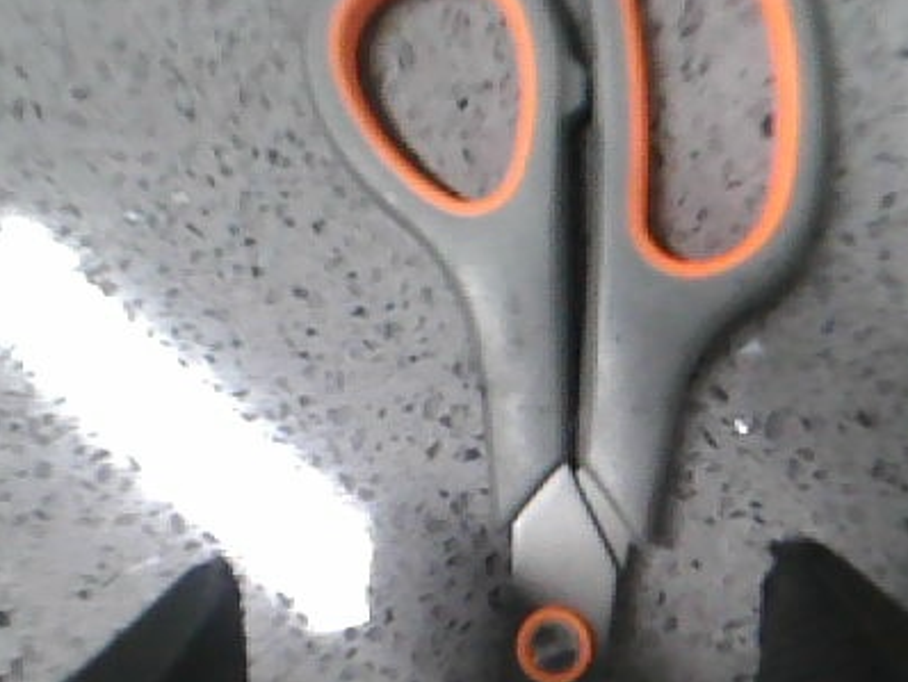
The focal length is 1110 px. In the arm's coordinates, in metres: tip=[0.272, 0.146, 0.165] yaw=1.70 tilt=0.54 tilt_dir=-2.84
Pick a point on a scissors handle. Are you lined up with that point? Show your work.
Scissors handle: at (660, 304)
Spot straight below the gripper: (551, 605)
Error right in the picture ≈ 0.018 m
Error up in the picture ≈ 0.043 m
Picture right, in the arm's axes = (cos(yaw), sin(yaw)) = (cos(1.70), sin(1.70)) = (-0.129, 0.992)
Picture up, in the arm's axes = (-sin(yaw), cos(yaw)) = (-0.992, -0.129)
Move = error right × picture right + error up × picture up = 0.018 × (-0.129, 0.992) + 0.043 × (-0.992, -0.129) = (-0.045, 0.012) m
Goal = tip + move = (0.272, 0.146) + (-0.045, 0.012) = (0.227, 0.158) m
Length of the move = √((-0.045)² + 0.012²) = 0.047 m
Lined up (within 0.02 m)? 0.047 ≥ 0.02, so no
